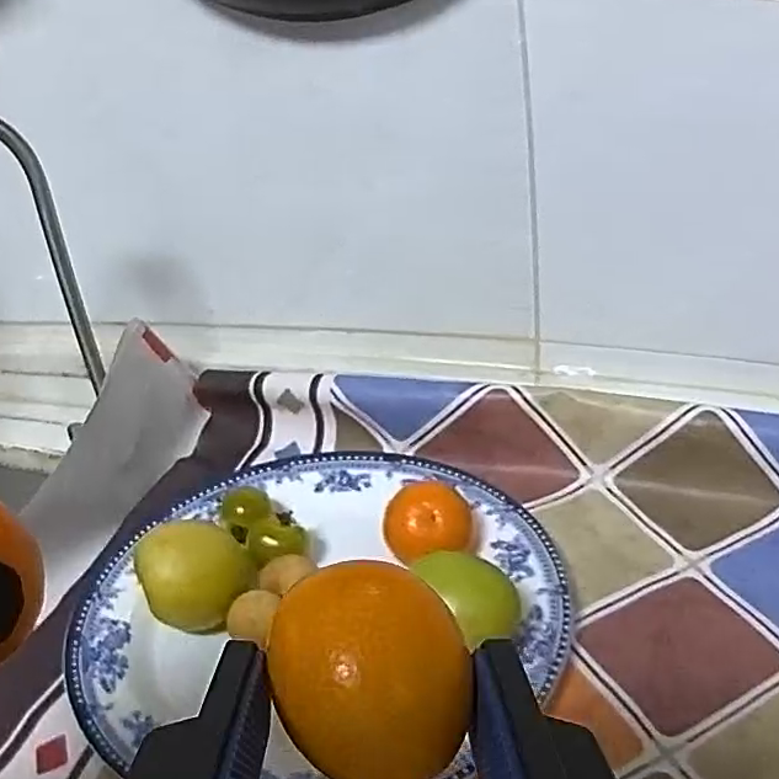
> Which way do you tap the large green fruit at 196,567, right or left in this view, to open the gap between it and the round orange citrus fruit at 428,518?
Left.
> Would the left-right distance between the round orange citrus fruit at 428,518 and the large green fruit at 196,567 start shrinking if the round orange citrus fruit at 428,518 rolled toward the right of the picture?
No.
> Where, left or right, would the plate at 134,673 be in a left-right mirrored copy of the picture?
Right.
